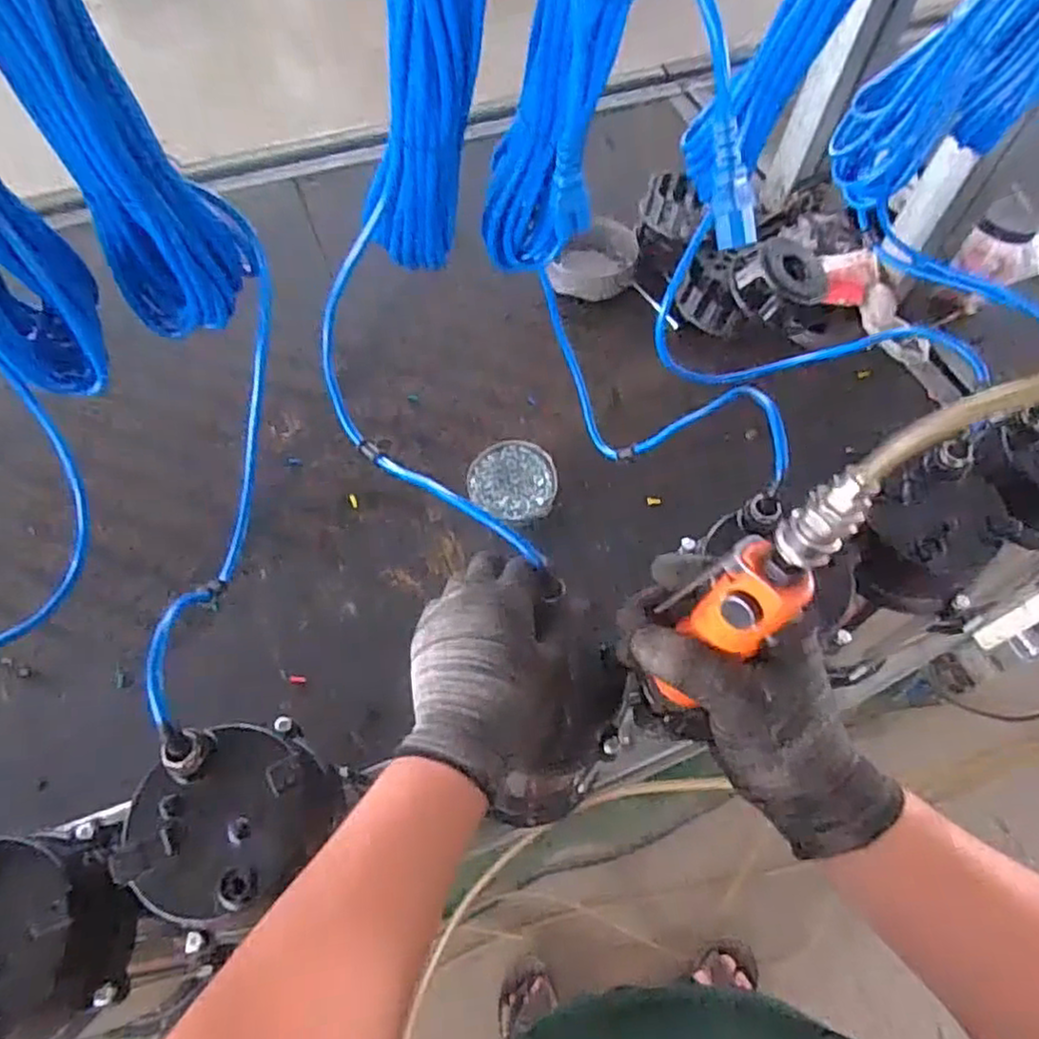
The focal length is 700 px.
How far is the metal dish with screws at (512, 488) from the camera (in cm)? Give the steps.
Opposite edges: (465, 483), (558, 483)
True size ≈ 11.0 cm
Size in the image = 558 - 465 = 93 px
Depth = focal length × true size / size in the image = 700 × 11.0 / 93 = 82.8 cm
